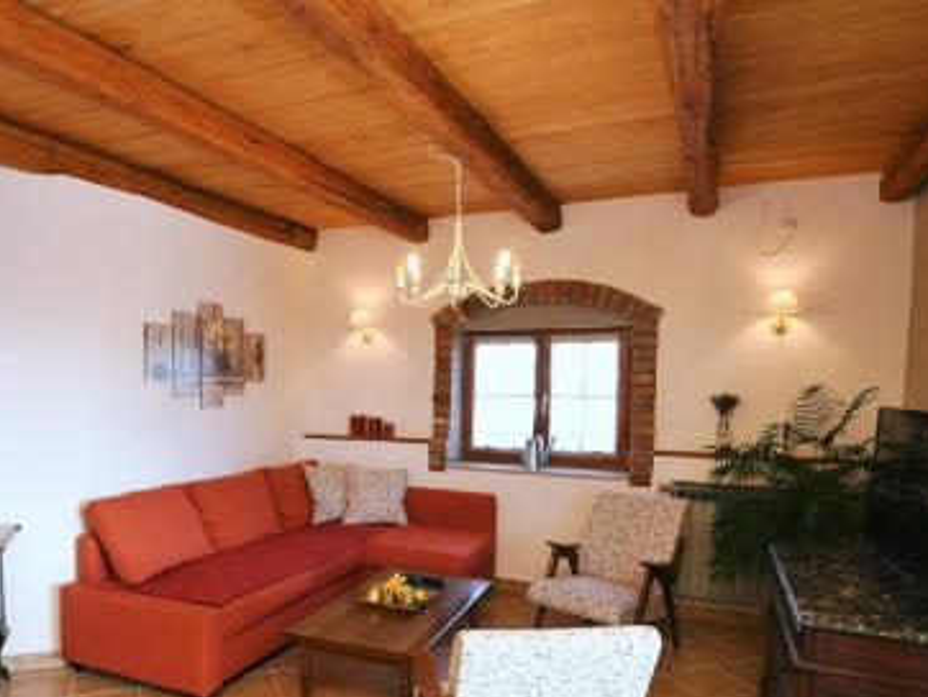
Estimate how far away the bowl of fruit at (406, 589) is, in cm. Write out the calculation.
Edges: (367, 586), (434, 597)
Physical span ≈ 34.1 cm
Span in pixels = √((434 − 367)² + (597 − 586)²) = 68 px
Focal length ≈ 660 px
Depth = focal length × physical span / span in pixels = 660 × 34.1 / 68 = 331.0 cm
